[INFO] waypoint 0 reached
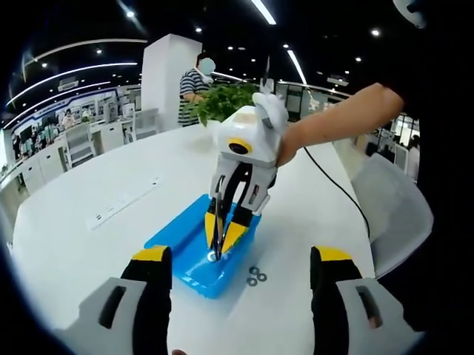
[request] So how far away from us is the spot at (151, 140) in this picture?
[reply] The depth is 84.8 cm.
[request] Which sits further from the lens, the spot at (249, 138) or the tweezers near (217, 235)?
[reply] The tweezers near (217, 235) are more distant.
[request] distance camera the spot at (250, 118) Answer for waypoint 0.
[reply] I'd estimate 15.7 cm.
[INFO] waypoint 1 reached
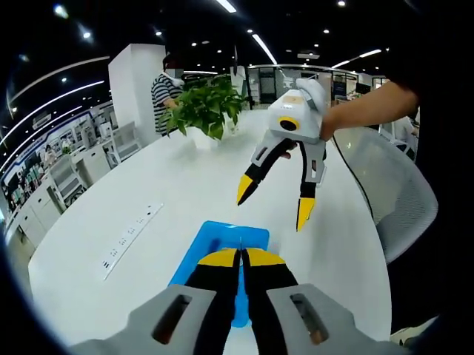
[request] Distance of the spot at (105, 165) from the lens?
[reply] Somewhere near 171.3 cm.
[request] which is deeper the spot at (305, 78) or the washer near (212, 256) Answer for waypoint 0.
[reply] My answer is the spot at (305, 78).
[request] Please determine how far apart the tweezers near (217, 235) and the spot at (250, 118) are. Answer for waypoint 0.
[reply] Looks like 14.8 cm.
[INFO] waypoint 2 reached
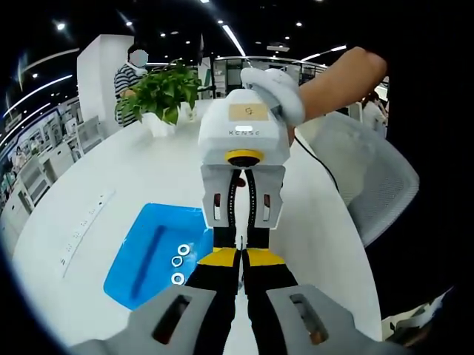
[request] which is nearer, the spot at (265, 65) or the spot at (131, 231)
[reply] That's the spot at (131, 231).
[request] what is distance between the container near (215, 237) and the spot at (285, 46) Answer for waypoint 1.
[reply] 546.9 cm or so.
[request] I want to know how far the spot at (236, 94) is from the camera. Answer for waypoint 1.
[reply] The camera is 64.5 cm from the spot at (236, 94).
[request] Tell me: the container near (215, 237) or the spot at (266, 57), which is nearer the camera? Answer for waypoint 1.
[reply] The closer one is the container near (215, 237).
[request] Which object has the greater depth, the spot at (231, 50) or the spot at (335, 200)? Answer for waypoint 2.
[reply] The spot at (231, 50), it's more distant.
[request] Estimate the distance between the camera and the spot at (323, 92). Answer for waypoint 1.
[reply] Looks like 15.4 cm.
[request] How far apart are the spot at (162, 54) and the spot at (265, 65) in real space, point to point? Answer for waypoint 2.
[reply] They're about 370.8 cm apart.
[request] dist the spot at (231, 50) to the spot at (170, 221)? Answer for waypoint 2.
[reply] ~595.4 cm
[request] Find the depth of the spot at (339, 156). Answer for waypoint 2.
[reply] Estimated at 38.3 cm.
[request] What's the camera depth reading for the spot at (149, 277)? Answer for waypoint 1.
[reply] 22.1 cm from the camera.
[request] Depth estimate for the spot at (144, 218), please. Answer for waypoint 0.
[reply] 29.2 cm or so.
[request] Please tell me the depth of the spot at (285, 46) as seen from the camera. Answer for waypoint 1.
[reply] Approximately 344.9 cm.
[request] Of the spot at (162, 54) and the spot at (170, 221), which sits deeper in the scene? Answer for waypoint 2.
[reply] The spot at (162, 54), I'd say.
